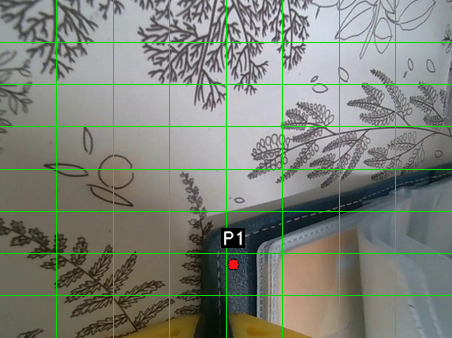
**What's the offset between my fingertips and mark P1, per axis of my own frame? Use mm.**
right: 5; up: 18; forward: 5

